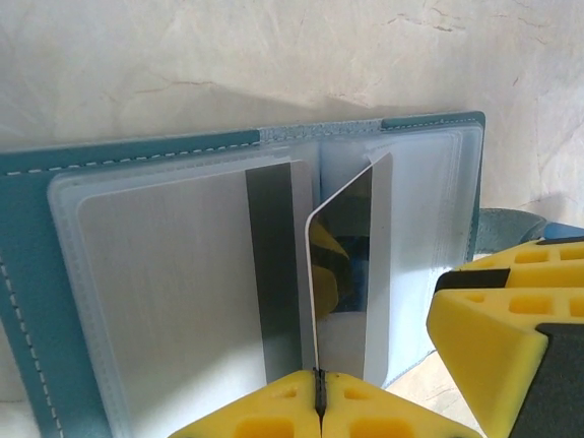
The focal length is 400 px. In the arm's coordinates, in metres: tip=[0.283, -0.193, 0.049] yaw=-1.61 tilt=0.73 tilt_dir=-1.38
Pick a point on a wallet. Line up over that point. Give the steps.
Wallet: at (158, 258)
Spot straight below the gripper: (257, 347)
Gap right in the image ≈ -0.023 m
Gap up in the image ≈ 0.032 m
Image right, in the arm's axes = (cos(yaw), sin(yaw)) = (cos(-1.61), sin(-1.61)) = (-0.039, -0.999)
Image up, in the arm's axes = (-sin(yaw), cos(yaw)) = (0.999, -0.039)
Move = gap right * image right + gap up * image up = -0.023 * (-0.039, -0.999) + 0.032 * (0.999, -0.039) = (0.033, 0.022) m
New position = tip + move = (0.283, -0.193) + (0.033, 0.022) = (0.316, -0.171) m
Distance to move = sqrt(0.033^2 + 0.022^2) = 0.040 m
Lined up to begin with (within 0.02 m)? 0.040 >= 0.02, so no
